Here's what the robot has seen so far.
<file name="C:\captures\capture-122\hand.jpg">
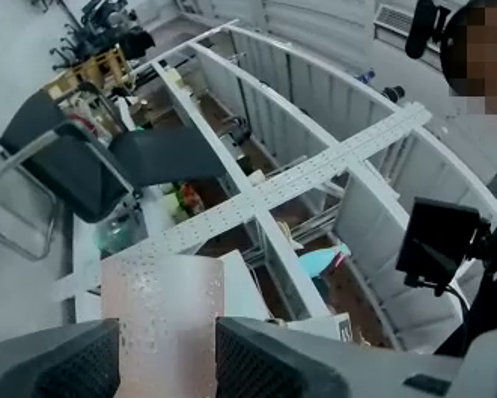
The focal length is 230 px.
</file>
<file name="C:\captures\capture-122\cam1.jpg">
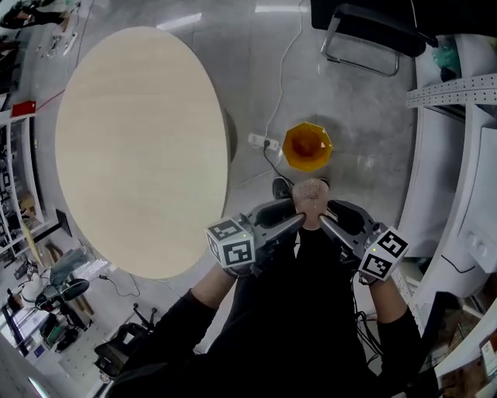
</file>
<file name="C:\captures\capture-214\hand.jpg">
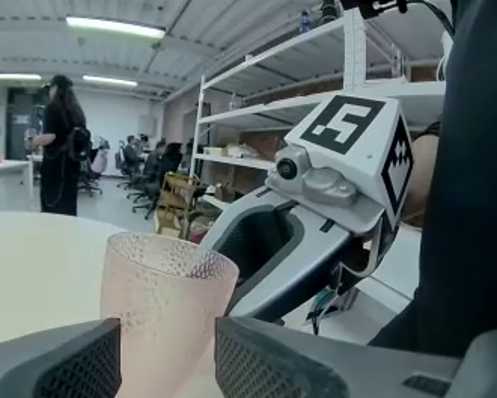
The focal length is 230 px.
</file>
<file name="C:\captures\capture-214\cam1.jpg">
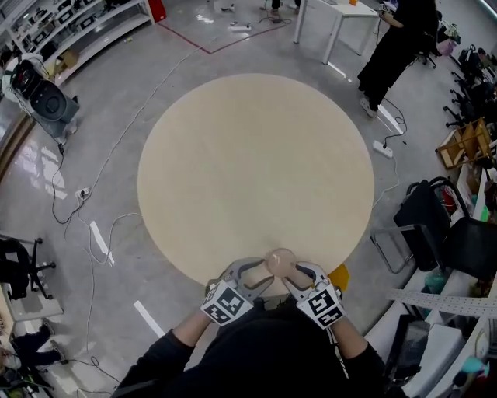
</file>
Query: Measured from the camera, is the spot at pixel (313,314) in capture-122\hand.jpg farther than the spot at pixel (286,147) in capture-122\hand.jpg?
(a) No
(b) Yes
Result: (a) No
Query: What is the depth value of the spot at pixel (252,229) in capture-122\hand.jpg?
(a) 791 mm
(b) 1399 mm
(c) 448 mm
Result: (b) 1399 mm
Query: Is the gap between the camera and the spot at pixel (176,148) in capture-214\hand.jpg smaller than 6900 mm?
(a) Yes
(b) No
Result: (a) Yes
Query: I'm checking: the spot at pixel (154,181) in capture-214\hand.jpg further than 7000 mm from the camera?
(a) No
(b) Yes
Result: (a) No
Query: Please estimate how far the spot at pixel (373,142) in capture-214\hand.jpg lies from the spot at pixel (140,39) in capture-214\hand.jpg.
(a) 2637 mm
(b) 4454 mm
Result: (b) 4454 mm
